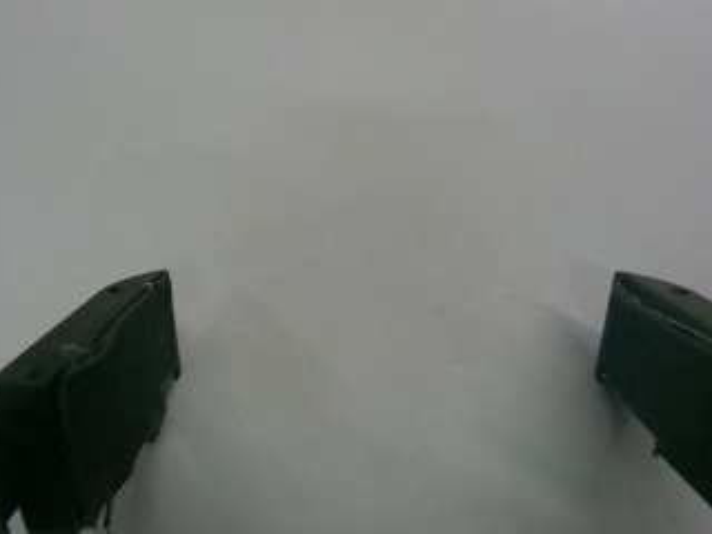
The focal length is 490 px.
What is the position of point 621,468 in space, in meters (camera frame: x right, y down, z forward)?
(0.054, 0.041, 0.099)

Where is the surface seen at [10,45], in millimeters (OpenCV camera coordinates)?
(-110, -71, 151)

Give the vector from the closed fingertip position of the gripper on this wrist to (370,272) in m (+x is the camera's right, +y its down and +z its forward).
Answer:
(-0.003, -0.005, 0.005)

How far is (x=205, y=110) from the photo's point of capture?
14.0 centimetres

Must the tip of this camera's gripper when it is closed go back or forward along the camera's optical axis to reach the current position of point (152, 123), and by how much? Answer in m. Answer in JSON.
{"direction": "forward", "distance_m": 0.025}

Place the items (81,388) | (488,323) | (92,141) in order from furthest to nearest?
(92,141)
(488,323)
(81,388)

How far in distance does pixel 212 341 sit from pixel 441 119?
0.09 meters

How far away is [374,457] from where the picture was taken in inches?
3.89

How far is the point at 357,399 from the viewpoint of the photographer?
0.340 feet

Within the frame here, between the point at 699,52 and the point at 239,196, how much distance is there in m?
0.15

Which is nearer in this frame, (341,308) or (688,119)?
(341,308)

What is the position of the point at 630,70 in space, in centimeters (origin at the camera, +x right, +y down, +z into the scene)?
(8.5, -6.1, 15.0)

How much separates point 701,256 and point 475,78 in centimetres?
7.9

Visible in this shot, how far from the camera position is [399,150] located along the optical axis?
0.440 feet

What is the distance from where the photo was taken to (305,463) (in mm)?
98

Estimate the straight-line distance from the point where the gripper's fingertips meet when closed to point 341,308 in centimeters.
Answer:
1.0

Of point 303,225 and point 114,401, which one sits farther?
point 303,225

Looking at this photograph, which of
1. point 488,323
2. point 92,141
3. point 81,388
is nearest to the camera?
point 81,388

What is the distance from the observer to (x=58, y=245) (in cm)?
11.9

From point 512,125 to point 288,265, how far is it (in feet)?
0.25

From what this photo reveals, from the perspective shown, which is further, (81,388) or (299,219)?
(299,219)

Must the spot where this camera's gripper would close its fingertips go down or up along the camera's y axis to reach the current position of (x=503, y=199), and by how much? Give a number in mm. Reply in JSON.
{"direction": "up", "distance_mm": 24}

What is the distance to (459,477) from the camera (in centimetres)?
9.7

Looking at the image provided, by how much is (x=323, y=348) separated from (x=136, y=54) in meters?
0.11

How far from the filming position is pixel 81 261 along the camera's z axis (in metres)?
0.12

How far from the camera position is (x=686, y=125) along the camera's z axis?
0.459 feet

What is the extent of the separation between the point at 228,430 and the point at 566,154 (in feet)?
0.37
